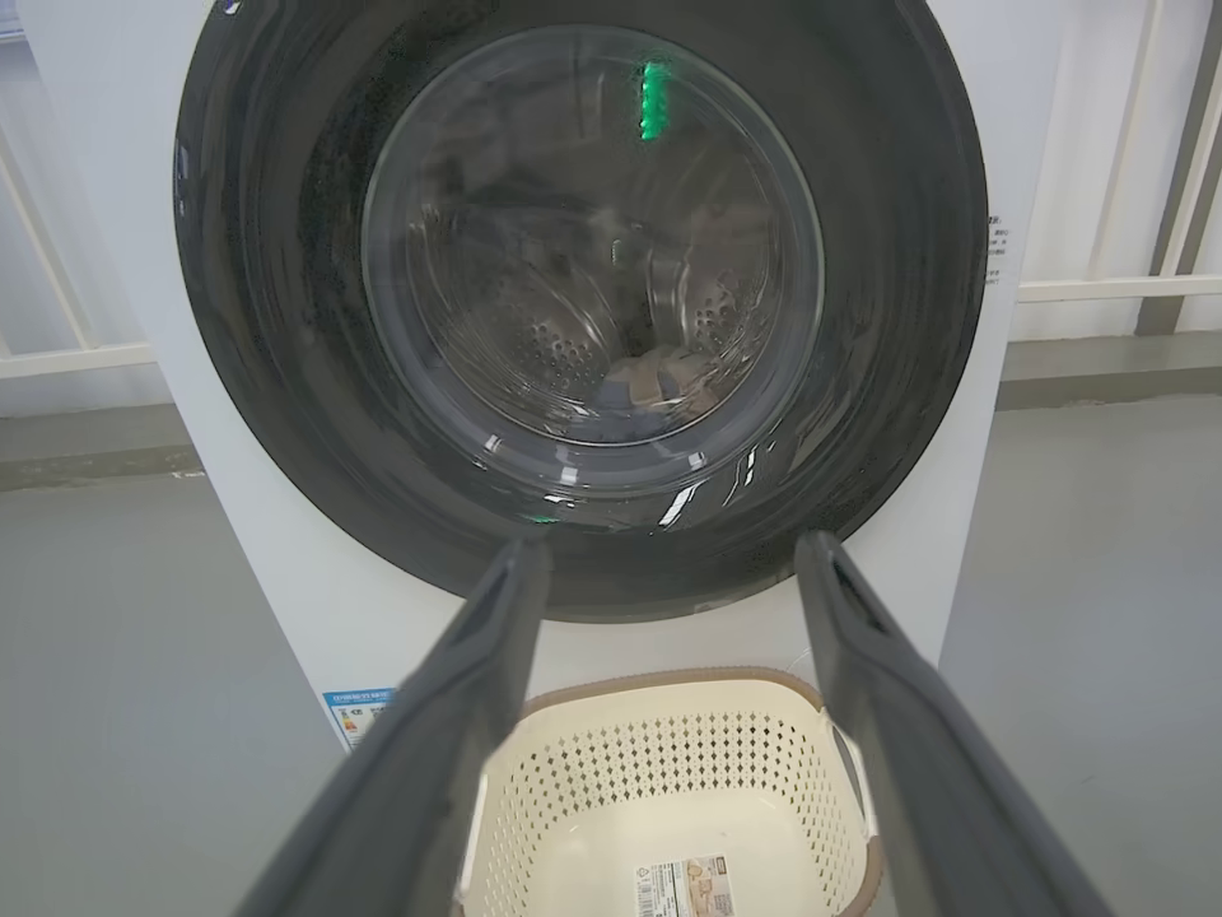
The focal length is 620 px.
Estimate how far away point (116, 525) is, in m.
0.950
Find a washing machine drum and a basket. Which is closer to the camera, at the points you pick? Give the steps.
Washing machine drum: at (581, 231), depth ≈ 39.9 cm
Basket: at (671, 797), depth ≈ 54.9 cm
Depths: 39.9 < 54.9
Closer: washing machine drum
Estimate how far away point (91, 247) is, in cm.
88.7
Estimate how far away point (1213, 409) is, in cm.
119.0
